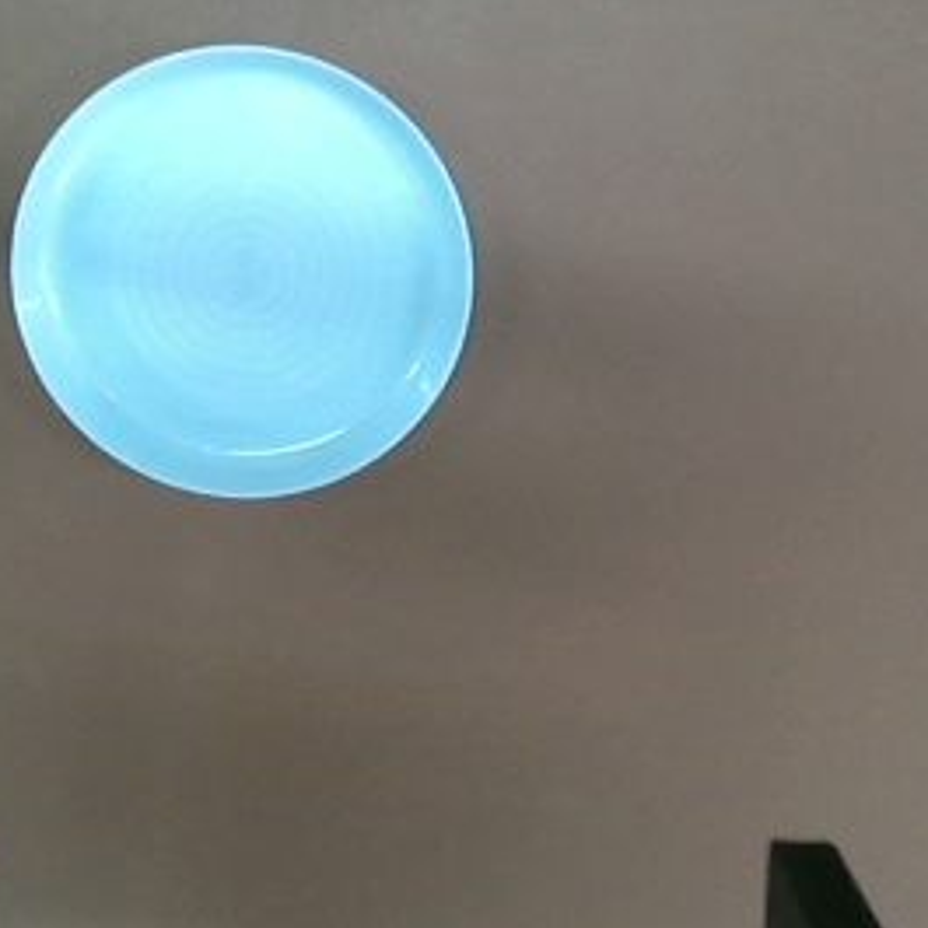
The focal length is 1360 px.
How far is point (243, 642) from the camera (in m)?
0.605
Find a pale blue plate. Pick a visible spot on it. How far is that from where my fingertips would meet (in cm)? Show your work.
Where the fingertips would meet: at (381, 873), depth: about 16.4 cm
Pale blue plate: at (239, 236), depth: about 56.0 cm
Ahead = object depth - fingertip depth = 56.0 - 16.4 = 39.6 cm
Right of the fingertips: about -8.5 cm
Down from the fingertips: about -11.9 cm
Total distance = sqrt(ahead^2 + right^2 + down^2) = sqrt(39.6^2 + (-8.5)^2 + (-11.9)^2) = 42.2 cm
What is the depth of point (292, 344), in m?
0.573
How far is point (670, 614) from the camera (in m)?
0.619
